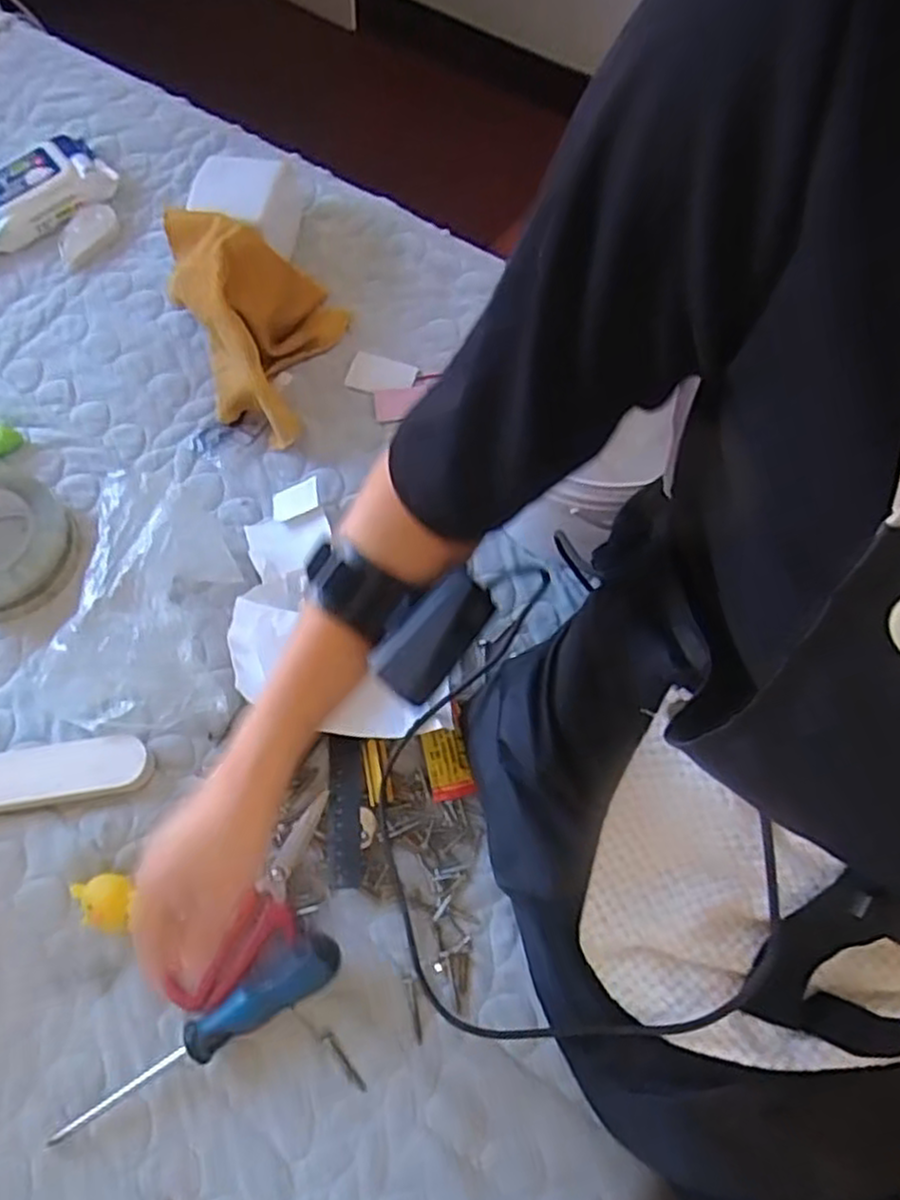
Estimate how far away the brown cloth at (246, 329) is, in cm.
67.7
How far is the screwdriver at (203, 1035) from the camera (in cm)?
48.7
